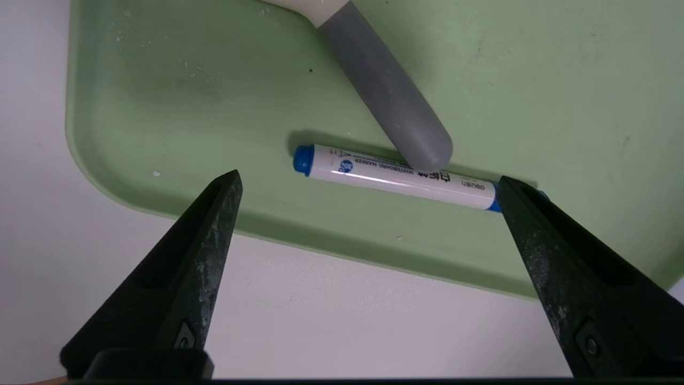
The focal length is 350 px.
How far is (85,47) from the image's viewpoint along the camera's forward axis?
0.14 meters

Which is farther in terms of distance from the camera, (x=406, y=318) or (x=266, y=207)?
(x=406, y=318)

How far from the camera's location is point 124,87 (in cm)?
14.6

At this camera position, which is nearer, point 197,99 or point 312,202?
point 197,99

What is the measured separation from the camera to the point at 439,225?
207 millimetres

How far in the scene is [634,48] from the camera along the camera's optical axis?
0.17 meters

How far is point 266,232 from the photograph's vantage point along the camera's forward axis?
0.18 meters

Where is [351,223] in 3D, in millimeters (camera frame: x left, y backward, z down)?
(-6, -197, 16)

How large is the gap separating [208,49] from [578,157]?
20.5 cm

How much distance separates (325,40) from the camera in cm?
14.1

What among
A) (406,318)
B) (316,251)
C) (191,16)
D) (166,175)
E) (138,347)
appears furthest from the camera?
(406,318)

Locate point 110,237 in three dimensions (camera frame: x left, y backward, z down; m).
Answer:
(0.122, -0.181, 0.022)

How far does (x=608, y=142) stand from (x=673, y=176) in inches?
2.41

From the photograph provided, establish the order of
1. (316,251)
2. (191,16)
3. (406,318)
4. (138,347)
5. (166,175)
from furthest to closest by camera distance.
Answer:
1. (406,318)
2. (316,251)
3. (166,175)
4. (191,16)
5. (138,347)

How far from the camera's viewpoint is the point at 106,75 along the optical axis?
5.62 inches

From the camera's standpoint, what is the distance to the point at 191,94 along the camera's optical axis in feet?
0.50

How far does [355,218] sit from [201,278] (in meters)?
0.12

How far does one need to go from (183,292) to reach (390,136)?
0.367 ft

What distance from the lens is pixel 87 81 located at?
14.3 cm

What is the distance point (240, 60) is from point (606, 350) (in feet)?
0.51

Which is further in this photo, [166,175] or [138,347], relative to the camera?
[166,175]

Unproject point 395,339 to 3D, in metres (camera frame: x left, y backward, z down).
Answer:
(-0.040, -0.253, 0.107)

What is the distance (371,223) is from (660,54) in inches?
6.80
